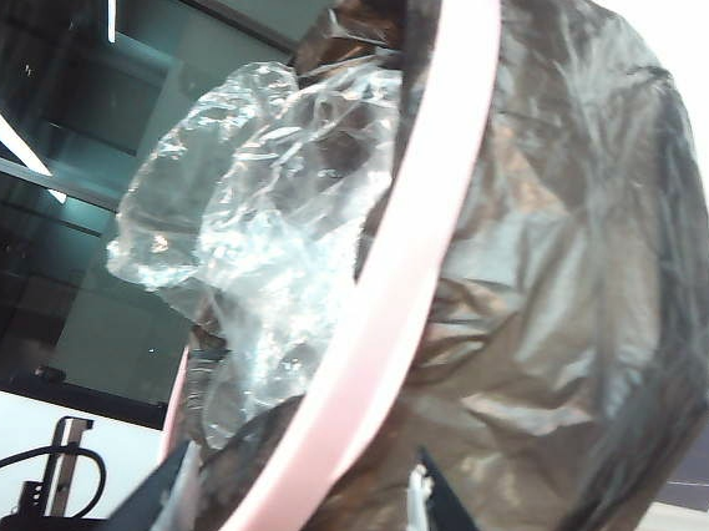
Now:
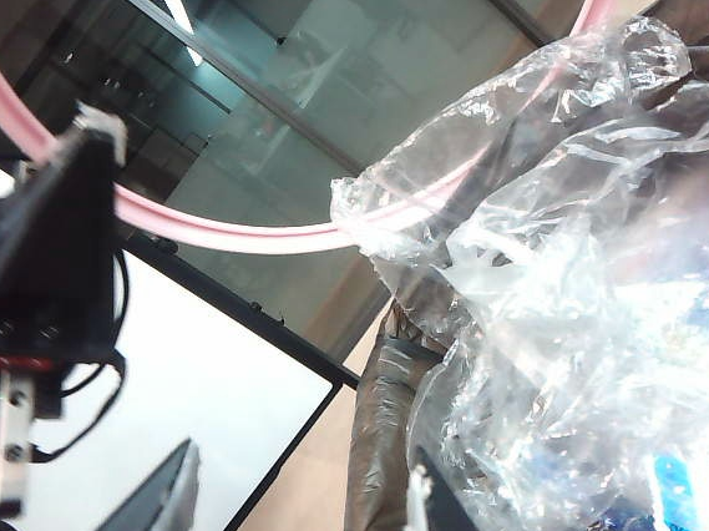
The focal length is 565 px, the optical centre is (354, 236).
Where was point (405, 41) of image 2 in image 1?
hidden
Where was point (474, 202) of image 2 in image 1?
[199, 215]
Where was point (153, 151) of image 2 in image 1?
[35, 300]
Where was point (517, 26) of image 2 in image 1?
hidden
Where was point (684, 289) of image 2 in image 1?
[352, 224]
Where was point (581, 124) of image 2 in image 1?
[241, 140]
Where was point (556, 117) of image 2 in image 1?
[221, 140]
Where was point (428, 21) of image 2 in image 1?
hidden
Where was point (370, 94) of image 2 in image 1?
hidden
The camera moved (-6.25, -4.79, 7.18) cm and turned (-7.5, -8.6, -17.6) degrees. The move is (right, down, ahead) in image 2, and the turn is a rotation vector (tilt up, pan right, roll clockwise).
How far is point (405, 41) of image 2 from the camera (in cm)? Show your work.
Match in image 1: hidden, so can't triangulate
Depth by eye ≈ 278.5 cm
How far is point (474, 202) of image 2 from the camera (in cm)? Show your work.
Match in image 1: (199, 215)
Lens distortion: small
Without the rotation = (199, 215) rotated by (7.5, 8.6, 17.6) degrees = (309, 110)
Parallax in x = 309 - 474 = -165 px
Pixels from centre = 309 - 354 = -45 px
Depth = (focal length · move right - pixels from centre · move ahead) / parallax = (565 · (-6.25) - (-45) · 7.18) / (-165) = (-3531.25 - (-323.1)) / (-165) = -3208.15 / (-165) = 19.4 cm
